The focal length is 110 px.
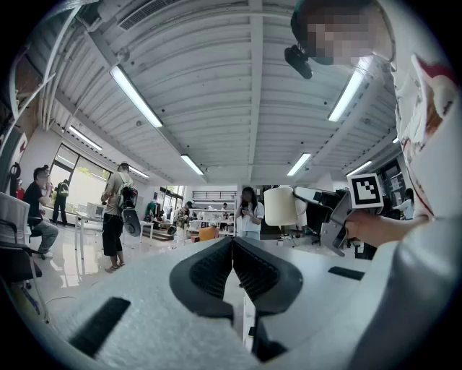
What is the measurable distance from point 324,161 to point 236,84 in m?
3.621

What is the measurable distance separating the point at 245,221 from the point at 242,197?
385mm

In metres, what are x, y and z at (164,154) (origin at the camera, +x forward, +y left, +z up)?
(3.064, 2.082, 0.975)

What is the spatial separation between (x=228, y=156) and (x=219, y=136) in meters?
0.844

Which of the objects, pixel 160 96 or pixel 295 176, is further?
pixel 295 176

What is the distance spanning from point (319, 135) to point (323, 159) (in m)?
1.333

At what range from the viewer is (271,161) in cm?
343.8

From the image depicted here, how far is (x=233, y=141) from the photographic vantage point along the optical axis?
2584 mm

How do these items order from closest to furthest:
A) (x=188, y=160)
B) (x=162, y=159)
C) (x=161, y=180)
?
(x=188, y=160) → (x=162, y=159) → (x=161, y=180)

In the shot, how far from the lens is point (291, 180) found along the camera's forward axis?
459.4cm

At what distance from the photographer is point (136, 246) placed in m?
2.549

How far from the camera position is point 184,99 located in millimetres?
1501

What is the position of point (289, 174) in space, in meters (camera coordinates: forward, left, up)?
(3.213, -1.870, 0.339)

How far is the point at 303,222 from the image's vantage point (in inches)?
200.30

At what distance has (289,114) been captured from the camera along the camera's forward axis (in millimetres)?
1721

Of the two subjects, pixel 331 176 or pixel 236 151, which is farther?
pixel 331 176

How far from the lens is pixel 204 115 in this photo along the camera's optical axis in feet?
6.077
